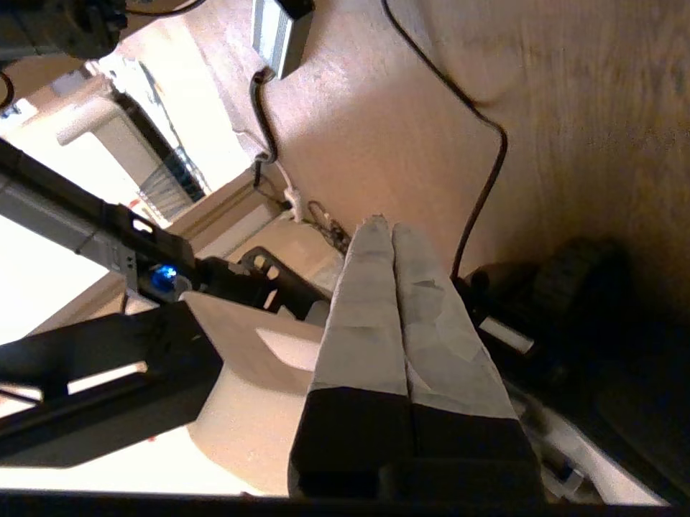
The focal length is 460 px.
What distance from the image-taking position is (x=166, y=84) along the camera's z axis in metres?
1.82

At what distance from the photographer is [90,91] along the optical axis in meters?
2.90

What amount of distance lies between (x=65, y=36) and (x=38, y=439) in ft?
1.15

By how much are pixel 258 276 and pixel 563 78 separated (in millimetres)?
433

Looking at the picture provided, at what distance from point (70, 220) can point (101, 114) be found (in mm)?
2533

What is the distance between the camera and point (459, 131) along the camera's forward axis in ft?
2.01

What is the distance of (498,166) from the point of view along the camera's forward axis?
57.5 centimetres

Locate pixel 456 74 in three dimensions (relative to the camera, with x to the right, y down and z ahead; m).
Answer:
(0.135, -0.225, 0.564)

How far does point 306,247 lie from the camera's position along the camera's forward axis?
4.324 feet

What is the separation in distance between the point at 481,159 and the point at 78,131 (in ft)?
9.13

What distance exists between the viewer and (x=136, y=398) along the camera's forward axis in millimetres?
255

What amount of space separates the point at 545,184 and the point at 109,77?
3.01 meters

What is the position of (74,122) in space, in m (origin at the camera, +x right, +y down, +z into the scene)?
(-1.600, -0.804, 2.723)

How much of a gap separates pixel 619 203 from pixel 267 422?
41.2 centimetres

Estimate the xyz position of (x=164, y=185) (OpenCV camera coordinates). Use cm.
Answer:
(-100.3, -40.4, 256.7)

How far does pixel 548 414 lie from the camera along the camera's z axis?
0.41m

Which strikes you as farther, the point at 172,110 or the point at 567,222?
the point at 172,110

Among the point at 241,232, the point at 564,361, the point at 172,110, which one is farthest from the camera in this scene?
the point at 172,110

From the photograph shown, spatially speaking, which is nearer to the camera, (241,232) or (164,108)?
(241,232)

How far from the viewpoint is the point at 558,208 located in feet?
1.79

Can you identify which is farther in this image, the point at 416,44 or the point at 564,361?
the point at 416,44

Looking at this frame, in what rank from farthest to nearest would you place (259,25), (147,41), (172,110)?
(172,110) → (147,41) → (259,25)

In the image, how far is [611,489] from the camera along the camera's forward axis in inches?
15.45
